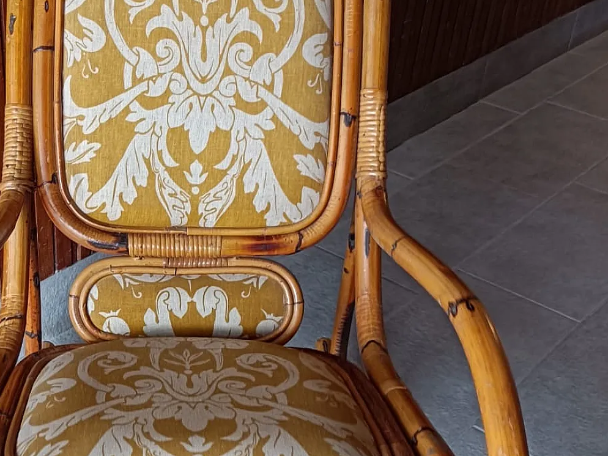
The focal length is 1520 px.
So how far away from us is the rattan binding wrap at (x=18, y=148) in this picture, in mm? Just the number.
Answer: 1961
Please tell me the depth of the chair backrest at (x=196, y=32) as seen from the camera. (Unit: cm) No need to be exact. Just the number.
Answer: 197
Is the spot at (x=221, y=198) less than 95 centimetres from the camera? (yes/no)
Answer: No.
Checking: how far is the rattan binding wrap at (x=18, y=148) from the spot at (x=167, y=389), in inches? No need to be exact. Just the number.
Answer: 15
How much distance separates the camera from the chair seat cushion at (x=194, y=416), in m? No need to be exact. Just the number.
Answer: 1.76
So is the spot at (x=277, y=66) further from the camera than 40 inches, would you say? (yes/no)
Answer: Yes.
